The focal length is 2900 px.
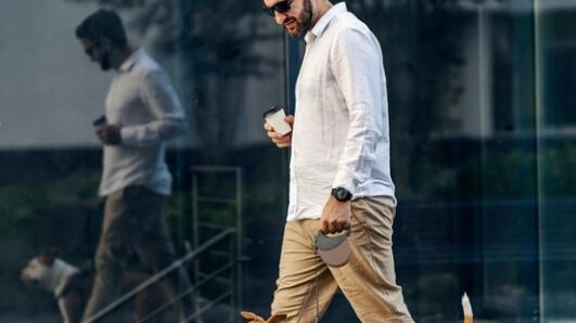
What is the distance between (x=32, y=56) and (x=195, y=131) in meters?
0.95

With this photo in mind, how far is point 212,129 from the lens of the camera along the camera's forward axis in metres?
14.8

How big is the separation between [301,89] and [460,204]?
15.5 ft

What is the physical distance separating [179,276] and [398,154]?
1.41 meters

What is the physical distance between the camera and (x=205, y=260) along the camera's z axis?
14.8 meters

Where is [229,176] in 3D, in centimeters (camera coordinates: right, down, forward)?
(-30, 7, 1479)

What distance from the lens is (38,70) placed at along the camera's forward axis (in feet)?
47.6

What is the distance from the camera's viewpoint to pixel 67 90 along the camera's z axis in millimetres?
14568

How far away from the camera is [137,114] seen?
579 inches

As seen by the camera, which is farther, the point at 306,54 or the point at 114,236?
the point at 114,236

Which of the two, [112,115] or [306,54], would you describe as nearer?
[306,54]

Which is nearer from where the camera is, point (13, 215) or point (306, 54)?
point (306, 54)

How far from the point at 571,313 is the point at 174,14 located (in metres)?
2.52

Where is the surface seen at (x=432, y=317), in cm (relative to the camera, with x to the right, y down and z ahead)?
(75, 81, 1515)

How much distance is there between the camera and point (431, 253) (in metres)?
15.3

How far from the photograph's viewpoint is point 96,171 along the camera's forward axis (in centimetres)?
1469

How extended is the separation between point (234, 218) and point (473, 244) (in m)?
1.32

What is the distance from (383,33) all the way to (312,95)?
14.9 ft

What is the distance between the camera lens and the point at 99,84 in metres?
14.7

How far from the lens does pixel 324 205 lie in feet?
34.4

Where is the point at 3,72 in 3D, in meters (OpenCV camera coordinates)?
(-1.40, -0.44, 14.27)
